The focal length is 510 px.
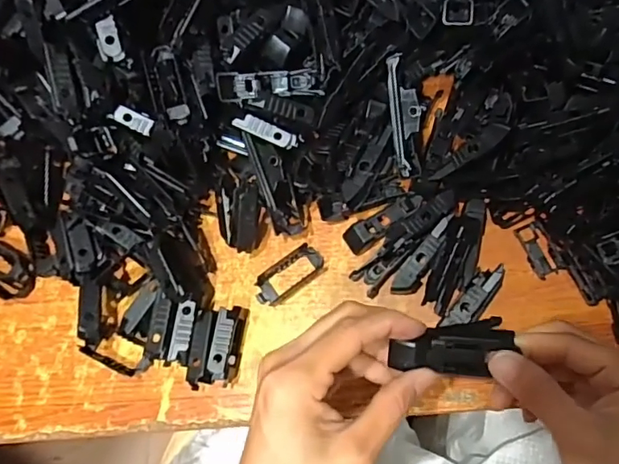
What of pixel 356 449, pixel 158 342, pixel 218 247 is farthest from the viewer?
pixel 218 247

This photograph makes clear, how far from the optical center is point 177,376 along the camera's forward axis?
0.366m

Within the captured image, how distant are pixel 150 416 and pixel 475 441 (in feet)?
0.981

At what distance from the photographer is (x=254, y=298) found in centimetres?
37.1

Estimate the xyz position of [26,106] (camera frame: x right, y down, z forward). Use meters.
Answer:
(-0.193, -0.088, 0.386)

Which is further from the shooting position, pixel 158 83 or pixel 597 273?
pixel 158 83

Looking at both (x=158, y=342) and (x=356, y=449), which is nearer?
(x=356, y=449)

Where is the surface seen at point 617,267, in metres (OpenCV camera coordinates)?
(0.198, 0.023, 0.303)

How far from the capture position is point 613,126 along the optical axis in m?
0.314

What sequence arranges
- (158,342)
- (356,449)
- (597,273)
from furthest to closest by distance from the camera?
(158,342) > (597,273) > (356,449)

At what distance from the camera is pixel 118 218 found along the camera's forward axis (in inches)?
14.49

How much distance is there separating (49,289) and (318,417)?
260mm

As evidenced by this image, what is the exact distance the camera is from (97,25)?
333 millimetres

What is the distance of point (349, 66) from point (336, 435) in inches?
9.08

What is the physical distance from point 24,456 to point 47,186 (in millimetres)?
740

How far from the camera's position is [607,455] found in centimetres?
21.2

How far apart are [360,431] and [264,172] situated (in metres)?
0.189

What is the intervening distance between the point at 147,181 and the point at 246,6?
5.34 inches

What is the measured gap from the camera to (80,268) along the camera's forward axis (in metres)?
0.372

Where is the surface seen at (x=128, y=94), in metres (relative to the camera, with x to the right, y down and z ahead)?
(-0.118, -0.092, 0.360)

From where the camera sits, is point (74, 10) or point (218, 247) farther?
point (218, 247)

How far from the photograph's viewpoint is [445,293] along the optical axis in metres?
0.331

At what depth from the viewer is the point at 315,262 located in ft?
1.220
